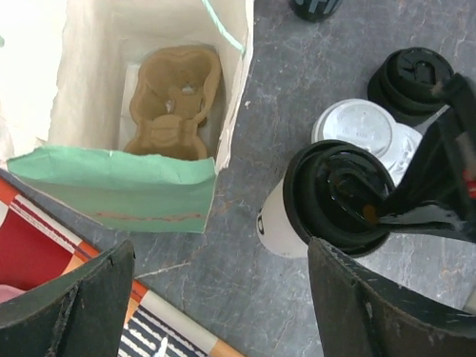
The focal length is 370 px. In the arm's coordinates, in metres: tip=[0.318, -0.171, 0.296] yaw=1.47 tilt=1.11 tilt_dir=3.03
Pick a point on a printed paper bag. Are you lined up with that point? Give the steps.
Printed paper bag: at (80, 30)
Going straight down, the gripper lands at: (221, 275)
Error right in the image: about -0.104 m
Error up in the image: about 0.173 m
Image right, in the arm's axes = (cos(yaw), sin(yaw)) = (cos(1.47), sin(1.47)) = (0.101, 0.995)
Image up, in the arm's axes = (-sin(yaw), cos(yaw)) = (-0.995, 0.101)
Move = error right * image right + error up * image up = -0.104 * (0.101, 0.995) + 0.173 * (-0.995, 0.101) = (-0.183, -0.086) m
New position = tip + move = (0.318, -0.171) + (-0.183, -0.086) = (0.135, -0.257) m
Length of the move = sqrt((-0.183)^2 + (-0.086)^2) = 0.202 m
Lined up (within 0.02 m)? 0.202 >= 0.02, so no
